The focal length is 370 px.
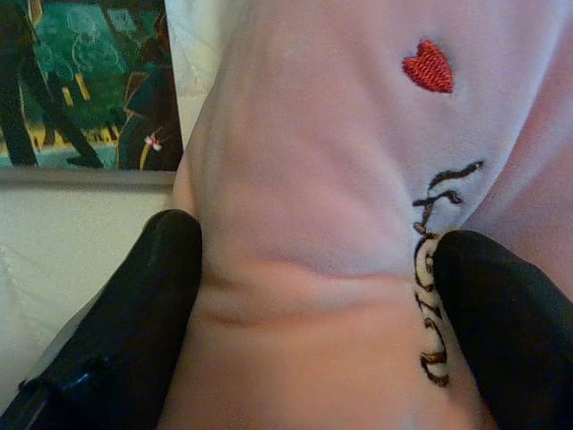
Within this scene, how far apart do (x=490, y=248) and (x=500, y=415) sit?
0.113ft

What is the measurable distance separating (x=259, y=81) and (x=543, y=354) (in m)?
0.072

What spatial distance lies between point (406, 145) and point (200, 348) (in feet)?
0.194

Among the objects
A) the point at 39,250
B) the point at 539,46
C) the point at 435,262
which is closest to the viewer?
the point at 539,46

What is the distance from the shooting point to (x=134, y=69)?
12.6 centimetres

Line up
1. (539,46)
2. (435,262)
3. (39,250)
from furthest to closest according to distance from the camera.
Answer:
(39,250), (435,262), (539,46)

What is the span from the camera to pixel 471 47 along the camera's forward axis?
0.069 m

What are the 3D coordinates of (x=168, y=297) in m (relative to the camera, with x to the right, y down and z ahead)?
(-0.024, 0.016, 0.071)

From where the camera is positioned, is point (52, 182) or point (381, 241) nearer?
point (381, 241)

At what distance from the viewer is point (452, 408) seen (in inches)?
2.89

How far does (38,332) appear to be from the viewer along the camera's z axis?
0.114m

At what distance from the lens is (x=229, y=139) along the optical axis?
0.257ft

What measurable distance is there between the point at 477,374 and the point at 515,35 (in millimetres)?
69

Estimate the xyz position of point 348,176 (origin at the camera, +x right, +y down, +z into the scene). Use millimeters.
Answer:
(11, -8, 72)

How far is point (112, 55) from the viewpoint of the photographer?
12.4 cm

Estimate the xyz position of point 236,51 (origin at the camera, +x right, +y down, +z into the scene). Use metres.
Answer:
(-0.012, -0.037, 0.080)

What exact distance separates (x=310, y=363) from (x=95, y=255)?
88 millimetres

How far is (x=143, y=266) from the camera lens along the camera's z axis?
7.2 centimetres

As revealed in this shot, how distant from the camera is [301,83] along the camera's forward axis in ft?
0.234

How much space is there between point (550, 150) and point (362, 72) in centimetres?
4.6

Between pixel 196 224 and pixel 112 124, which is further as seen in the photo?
pixel 112 124

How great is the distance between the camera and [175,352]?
7.4 cm
